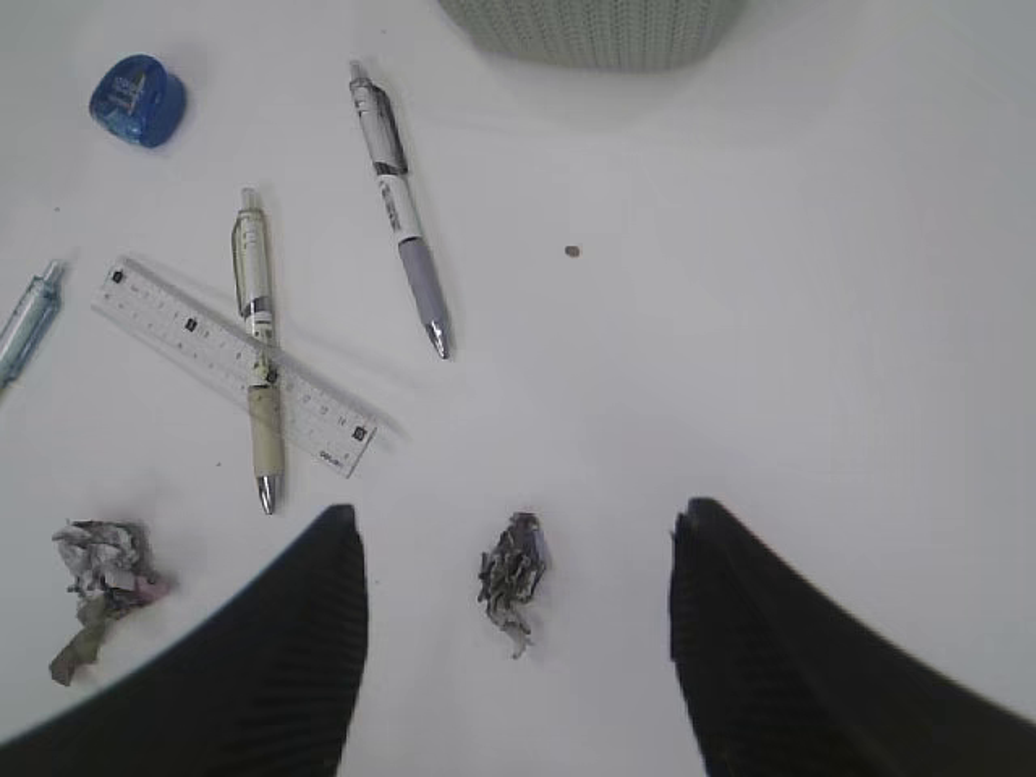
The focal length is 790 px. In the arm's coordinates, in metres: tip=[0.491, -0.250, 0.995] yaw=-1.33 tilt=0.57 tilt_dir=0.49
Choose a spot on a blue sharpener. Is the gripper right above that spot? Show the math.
Blue sharpener: pixel (138, 101)
Spot straight below the gripper: (585, 479)
Gap right in the picture ~ -0.207 m
Gap up in the picture ~ 0.177 m
Picture right, in the arm's axes = (cos(yaw), sin(yaw)) = (cos(-1.33), sin(-1.33)) = (0.238, -0.971)
Picture up, in the arm's axes = (-sin(yaw), cos(yaw)) = (0.971, 0.238)
Move = gap right * picture right + gap up * picture up = -0.207 * (0.238, -0.971) + 0.177 * (0.971, 0.238) = (0.123, 0.243) m
Target = tip + move = (0.491, -0.250) + (0.123, 0.243) = (0.614, -0.007) m
Distance to move = sqrt(0.123**2 + 0.243**2) = 0.272 m
Lined up (within 0.02 m)? 0.272 >= 0.02, so no
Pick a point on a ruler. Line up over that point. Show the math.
Ruler: pixel (326, 421)
Spot straight below the gripper: (585, 479)
Gap right in the picture ~ -0.107 m
Gap up in the picture ~ 0.024 m
Picture right, in the arm's axes = (cos(yaw), sin(yaw)) = (cos(-1.33), sin(-1.33)) = (0.238, -0.971)
Picture up, in the arm's axes = (-sin(yaw), cos(yaw)) = (0.971, 0.238)
Move = gap right * picture right + gap up * picture up = -0.107 * (0.238, -0.971) + 0.024 * (0.971, 0.238) = (-0.002, 0.110) m
Target = tip + move = (0.491, -0.250) + (-0.002, 0.110) = (0.489, -0.140) m
Distance to move = sqrt((-0.002)**2 + 0.110**2) = 0.110 m
Already lined up (within 0.02 m)? 0.110 >= 0.02, so no
